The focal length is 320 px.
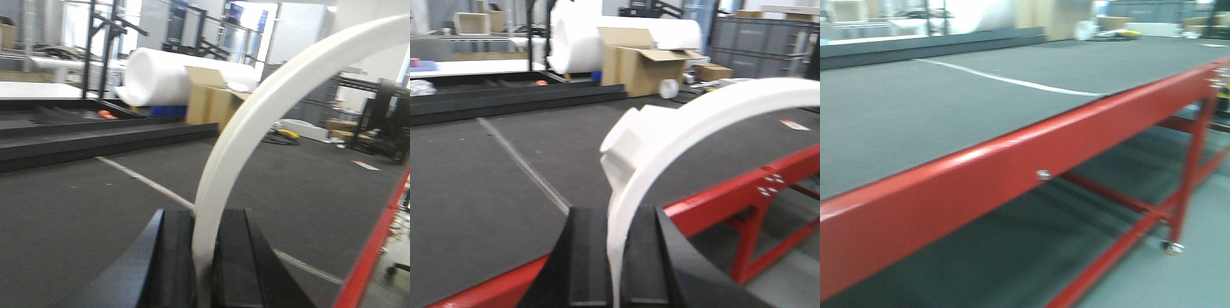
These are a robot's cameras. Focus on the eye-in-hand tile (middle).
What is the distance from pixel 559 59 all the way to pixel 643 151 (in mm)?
2049

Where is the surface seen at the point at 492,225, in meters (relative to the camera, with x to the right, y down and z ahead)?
(-0.254, 0.168, 0.671)

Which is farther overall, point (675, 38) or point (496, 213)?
point (675, 38)

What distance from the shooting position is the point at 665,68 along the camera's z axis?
6.053ft

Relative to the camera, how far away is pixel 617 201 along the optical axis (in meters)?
0.100

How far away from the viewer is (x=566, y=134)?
1173 mm

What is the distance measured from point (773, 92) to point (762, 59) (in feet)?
8.282

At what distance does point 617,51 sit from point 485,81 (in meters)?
0.764

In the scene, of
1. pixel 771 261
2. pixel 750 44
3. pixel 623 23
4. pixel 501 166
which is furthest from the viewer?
pixel 750 44

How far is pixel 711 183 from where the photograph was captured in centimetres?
88.1

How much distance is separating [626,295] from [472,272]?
22.12 inches

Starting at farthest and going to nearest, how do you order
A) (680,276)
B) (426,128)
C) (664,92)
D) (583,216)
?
1. (664,92)
2. (426,128)
3. (583,216)
4. (680,276)

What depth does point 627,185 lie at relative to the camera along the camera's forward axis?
0.102 meters

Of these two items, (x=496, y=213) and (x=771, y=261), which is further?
(x=771, y=261)

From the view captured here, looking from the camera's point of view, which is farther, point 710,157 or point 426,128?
point 426,128

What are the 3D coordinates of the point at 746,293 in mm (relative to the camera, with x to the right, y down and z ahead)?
(32, 36, 78)

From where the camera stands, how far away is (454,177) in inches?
33.29

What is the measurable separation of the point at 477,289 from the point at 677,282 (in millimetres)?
544

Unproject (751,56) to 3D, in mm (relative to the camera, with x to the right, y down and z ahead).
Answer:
(1020, -652, 2401)

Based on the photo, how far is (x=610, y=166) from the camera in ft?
0.371

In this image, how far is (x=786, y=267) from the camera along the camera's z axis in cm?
162.9

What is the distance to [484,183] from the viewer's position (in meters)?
0.826

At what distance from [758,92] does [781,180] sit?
104.8cm
